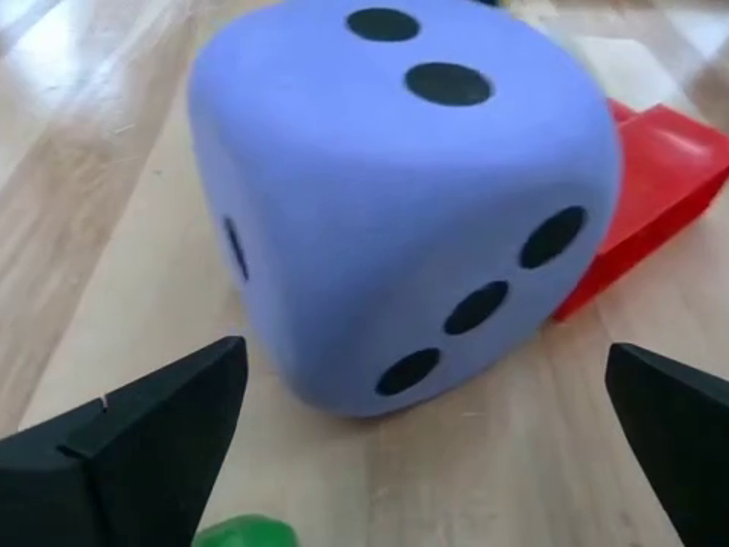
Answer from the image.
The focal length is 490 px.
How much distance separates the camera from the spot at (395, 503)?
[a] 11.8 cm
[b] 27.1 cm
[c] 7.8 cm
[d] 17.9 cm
a
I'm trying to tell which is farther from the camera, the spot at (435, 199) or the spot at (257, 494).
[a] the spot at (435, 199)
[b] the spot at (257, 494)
b
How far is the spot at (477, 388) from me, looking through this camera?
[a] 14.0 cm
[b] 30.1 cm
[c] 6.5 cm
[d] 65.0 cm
a
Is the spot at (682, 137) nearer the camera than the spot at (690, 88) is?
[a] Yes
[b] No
a
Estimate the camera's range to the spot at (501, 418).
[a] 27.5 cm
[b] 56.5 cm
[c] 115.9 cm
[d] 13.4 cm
d
